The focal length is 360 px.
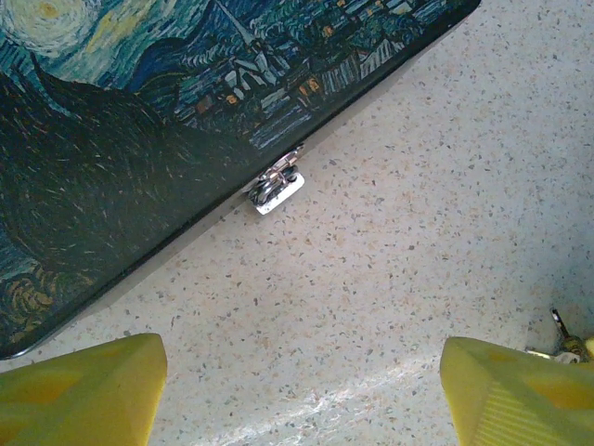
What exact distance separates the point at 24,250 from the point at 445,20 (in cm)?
18.2

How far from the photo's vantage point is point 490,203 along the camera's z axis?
24.4cm

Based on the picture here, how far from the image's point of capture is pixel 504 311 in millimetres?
240

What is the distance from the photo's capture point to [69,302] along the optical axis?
119mm

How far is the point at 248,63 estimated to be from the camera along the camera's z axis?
0.14 m

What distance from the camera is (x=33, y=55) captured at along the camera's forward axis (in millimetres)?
122

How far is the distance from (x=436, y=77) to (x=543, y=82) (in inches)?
3.34

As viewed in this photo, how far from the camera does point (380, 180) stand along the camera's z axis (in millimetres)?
232

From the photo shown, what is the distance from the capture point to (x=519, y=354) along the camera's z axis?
0.08 metres

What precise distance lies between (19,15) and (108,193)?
6.8 cm

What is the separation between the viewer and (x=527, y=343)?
0.24 meters

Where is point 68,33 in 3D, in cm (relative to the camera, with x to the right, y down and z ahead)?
(-8.0, -6.6, 12.5)

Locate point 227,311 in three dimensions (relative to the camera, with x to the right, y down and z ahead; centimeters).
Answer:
(-4.0, 5.2, 21.0)

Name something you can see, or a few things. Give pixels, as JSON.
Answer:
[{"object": "padlock", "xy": [277, 189]}]

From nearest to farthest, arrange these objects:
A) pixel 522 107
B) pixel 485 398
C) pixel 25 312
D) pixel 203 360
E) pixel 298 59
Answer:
pixel 485 398
pixel 25 312
pixel 298 59
pixel 203 360
pixel 522 107

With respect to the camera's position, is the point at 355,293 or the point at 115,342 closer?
the point at 115,342

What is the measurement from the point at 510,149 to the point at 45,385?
28.1cm

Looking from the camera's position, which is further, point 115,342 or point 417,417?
point 417,417
